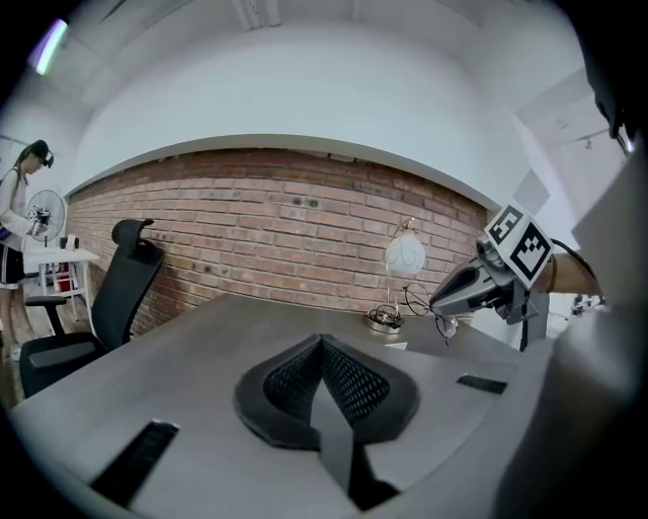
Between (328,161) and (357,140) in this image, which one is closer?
(357,140)

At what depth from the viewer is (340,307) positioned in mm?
651

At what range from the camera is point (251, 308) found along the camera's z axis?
20.66 inches

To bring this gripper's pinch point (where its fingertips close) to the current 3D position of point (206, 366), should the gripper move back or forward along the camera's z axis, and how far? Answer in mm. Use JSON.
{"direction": "forward", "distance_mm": 103}

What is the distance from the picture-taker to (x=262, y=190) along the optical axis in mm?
611

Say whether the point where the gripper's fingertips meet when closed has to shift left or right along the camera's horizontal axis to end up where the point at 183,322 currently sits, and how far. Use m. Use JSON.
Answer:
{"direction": "left", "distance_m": 0.379}

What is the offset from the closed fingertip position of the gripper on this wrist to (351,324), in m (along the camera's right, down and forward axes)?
(0.105, 0.175, 0.414)

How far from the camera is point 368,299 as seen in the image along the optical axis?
653 mm

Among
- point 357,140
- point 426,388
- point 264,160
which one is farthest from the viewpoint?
point 264,160

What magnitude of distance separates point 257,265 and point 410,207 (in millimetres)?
740

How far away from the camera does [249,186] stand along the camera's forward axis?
0.608 m

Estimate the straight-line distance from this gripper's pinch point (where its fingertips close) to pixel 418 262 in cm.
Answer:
42.8

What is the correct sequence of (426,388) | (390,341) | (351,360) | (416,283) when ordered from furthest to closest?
(416,283) → (390,341) → (426,388) → (351,360)

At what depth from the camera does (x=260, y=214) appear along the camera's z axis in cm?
61.8

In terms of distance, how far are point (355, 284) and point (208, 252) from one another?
69.0 cm

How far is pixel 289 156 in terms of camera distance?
23.69 inches

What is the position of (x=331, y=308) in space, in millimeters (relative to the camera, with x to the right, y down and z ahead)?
(48, 206, 650)

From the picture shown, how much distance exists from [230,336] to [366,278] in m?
0.541

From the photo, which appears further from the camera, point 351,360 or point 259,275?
point 259,275

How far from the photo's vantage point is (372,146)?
47.8cm

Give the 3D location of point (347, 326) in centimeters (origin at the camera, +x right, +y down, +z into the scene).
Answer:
(9.4, 22.7, 50.5)

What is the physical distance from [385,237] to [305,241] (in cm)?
34.9

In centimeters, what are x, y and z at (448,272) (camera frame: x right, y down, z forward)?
(66.2, 5.5, 66.2)

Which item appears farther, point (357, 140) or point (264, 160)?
point (264, 160)

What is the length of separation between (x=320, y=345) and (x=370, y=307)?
2.021 ft

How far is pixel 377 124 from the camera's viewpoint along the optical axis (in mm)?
469

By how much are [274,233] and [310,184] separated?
0.258m
